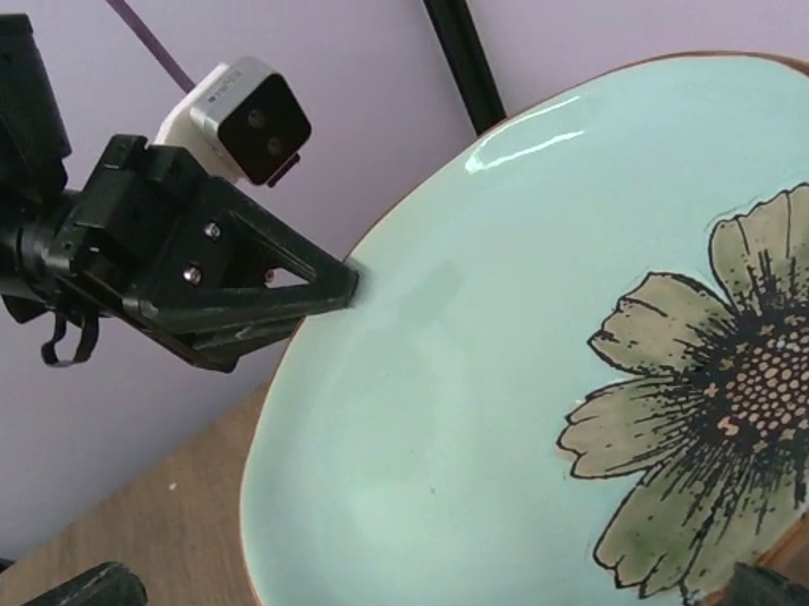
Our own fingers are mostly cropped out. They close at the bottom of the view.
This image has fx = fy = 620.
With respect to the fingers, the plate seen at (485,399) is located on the right.
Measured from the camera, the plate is nineteen centimetres away.
